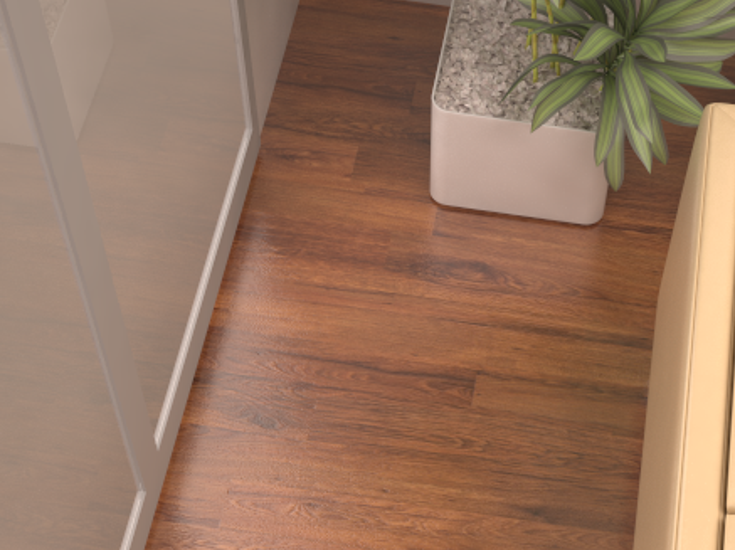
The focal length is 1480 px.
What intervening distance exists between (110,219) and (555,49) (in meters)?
1.25

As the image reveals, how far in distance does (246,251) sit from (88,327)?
40.8 inches

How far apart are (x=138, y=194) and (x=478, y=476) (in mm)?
935

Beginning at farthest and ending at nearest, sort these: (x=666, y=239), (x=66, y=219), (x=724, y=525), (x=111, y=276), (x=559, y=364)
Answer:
(x=666, y=239) > (x=559, y=364) > (x=111, y=276) > (x=66, y=219) > (x=724, y=525)

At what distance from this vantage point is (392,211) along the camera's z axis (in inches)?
145

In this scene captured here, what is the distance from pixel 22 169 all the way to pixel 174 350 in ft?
3.26

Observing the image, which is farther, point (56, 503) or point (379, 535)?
point (379, 535)

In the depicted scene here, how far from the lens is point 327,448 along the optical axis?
3.24 m

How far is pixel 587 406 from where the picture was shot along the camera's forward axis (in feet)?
10.8

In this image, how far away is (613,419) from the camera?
3.28 metres

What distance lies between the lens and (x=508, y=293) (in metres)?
3.51

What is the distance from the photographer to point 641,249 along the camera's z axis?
3.59 meters

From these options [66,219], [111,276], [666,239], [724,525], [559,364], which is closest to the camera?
[724,525]

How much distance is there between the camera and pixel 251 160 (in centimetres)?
370

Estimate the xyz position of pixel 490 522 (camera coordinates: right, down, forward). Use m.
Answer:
(0.26, 0.52, 3.11)

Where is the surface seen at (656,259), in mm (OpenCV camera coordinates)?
(691, -40, 3571)

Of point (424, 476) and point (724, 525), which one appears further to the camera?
point (424, 476)

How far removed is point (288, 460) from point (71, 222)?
959mm

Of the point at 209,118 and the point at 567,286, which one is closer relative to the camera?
the point at 209,118

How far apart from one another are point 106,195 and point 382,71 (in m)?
1.49

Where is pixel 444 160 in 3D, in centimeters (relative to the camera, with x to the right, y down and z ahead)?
(18, -26, 356)

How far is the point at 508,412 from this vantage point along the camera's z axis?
329 centimetres

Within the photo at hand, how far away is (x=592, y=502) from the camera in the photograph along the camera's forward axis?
314cm
